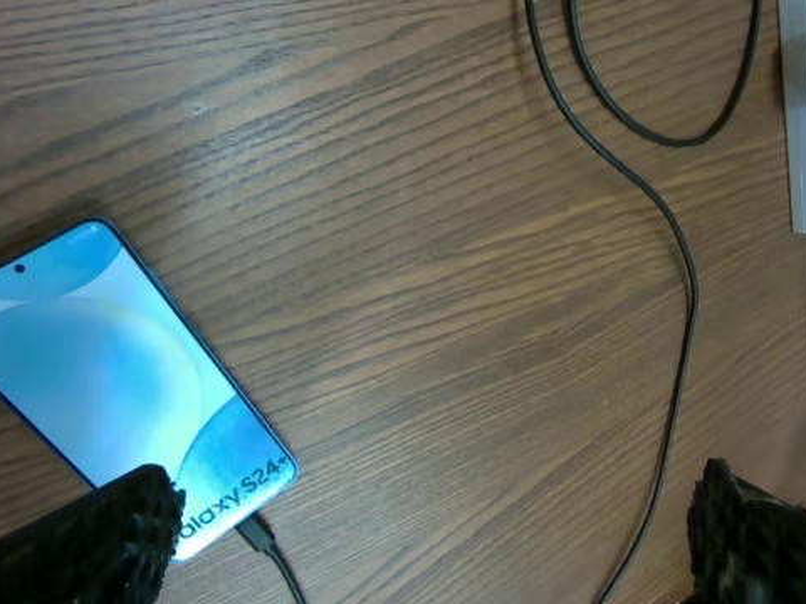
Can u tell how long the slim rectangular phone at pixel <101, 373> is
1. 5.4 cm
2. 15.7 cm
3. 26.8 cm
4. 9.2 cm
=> 2. 15.7 cm
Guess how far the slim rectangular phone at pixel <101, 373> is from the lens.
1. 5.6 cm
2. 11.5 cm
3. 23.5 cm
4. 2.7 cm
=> 3. 23.5 cm
